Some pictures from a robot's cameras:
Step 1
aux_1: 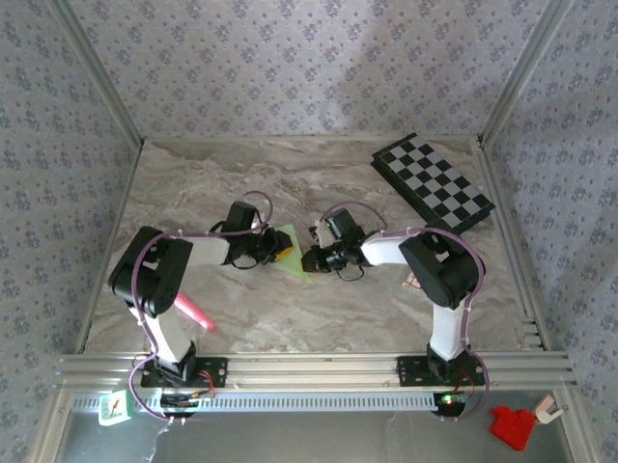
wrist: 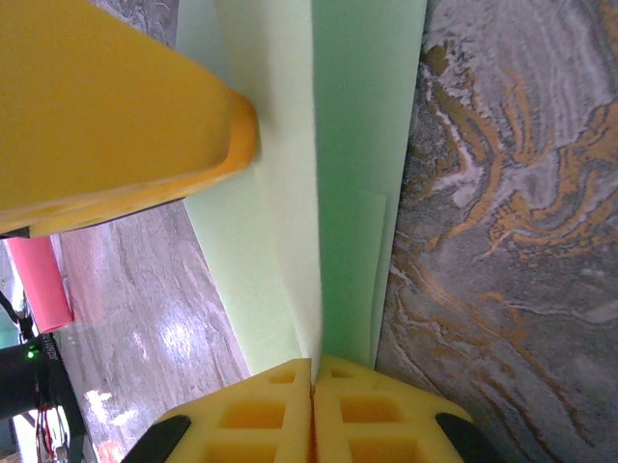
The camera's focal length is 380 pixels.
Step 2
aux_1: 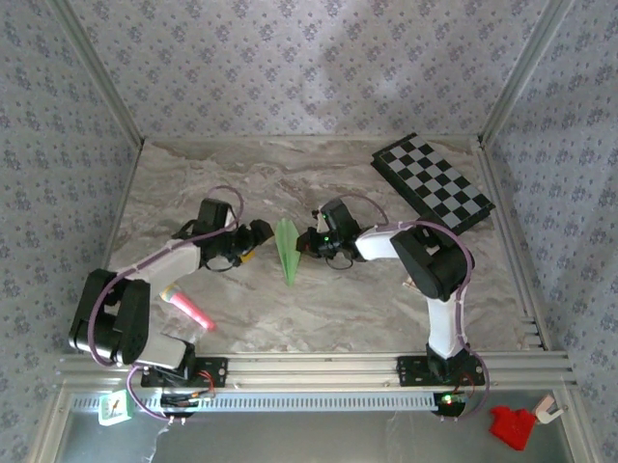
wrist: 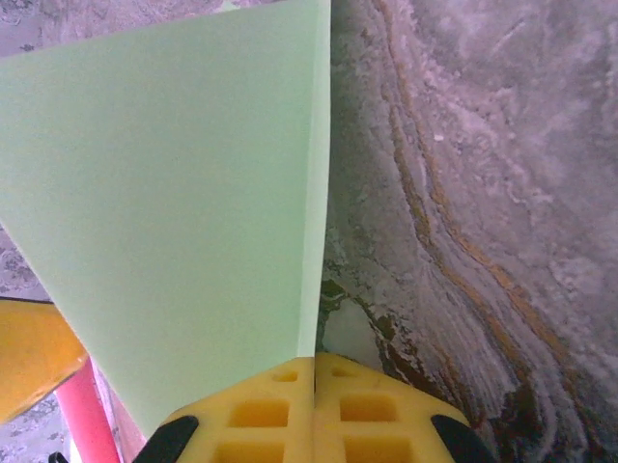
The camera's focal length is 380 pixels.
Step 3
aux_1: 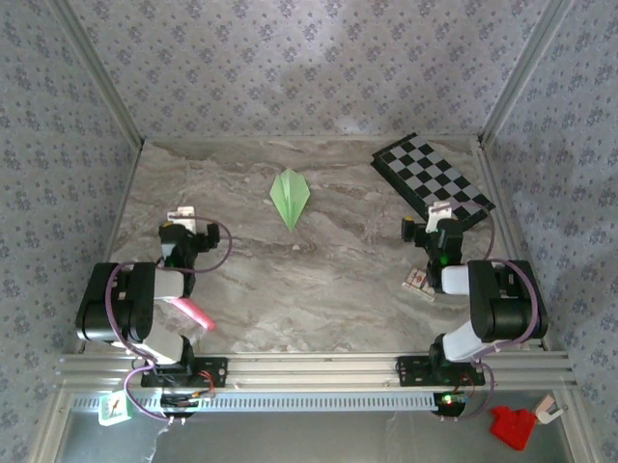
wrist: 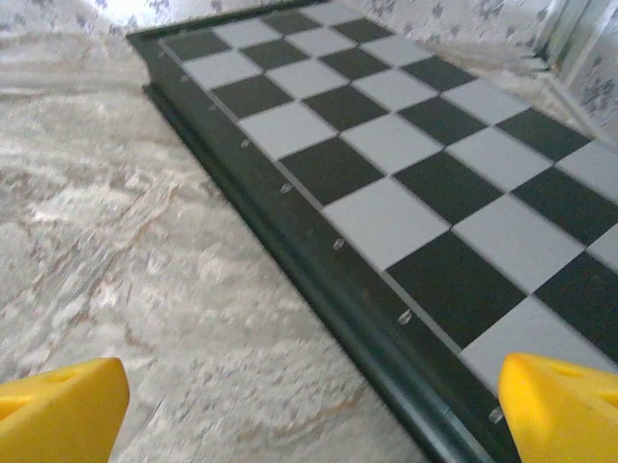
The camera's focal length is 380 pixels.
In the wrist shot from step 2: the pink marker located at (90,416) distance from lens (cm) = 30.9
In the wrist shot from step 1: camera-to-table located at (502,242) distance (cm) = 6.5
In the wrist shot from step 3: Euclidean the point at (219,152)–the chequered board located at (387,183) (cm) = 9.2
